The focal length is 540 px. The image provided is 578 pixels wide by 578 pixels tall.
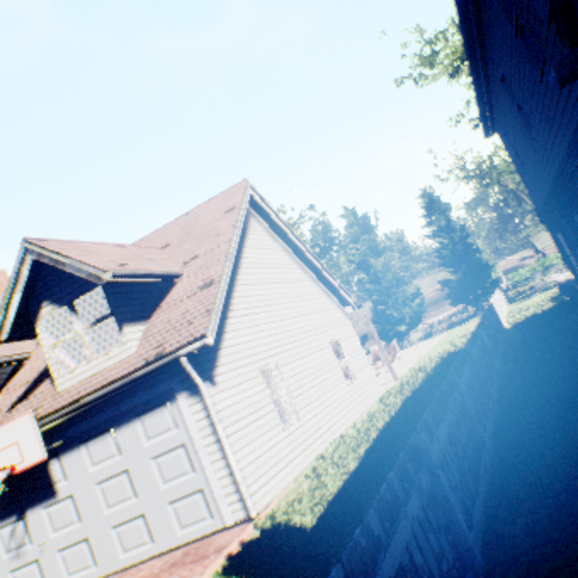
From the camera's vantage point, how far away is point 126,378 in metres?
11.3

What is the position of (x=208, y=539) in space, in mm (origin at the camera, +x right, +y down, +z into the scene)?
(-1458, 4766, 11122)

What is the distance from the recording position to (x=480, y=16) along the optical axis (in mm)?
9729

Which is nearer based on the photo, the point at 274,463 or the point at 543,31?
the point at 543,31

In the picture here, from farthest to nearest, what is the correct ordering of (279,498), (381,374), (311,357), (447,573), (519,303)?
(519,303)
(381,374)
(311,357)
(279,498)
(447,573)

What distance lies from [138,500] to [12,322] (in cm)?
462

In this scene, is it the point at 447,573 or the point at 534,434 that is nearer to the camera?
the point at 447,573

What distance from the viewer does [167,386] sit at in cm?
1148

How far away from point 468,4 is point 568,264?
10.4m

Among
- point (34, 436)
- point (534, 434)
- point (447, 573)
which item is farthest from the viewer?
point (34, 436)

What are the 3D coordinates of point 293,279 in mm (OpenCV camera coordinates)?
(216, -327, 17342)

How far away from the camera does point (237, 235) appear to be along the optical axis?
1419 cm

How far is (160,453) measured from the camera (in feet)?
38.2

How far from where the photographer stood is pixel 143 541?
11.8 m

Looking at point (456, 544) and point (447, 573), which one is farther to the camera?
point (456, 544)

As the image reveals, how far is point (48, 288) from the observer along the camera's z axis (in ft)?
42.2

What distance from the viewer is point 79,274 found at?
11873 millimetres

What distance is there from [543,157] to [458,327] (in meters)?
31.4

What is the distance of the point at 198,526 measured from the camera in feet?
37.2

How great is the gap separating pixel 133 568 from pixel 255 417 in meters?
3.73

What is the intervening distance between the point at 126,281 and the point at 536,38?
30.1 feet

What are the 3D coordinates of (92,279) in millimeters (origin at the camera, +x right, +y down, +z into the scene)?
(-3911, -232, 11736)

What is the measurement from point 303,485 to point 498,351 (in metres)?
7.09
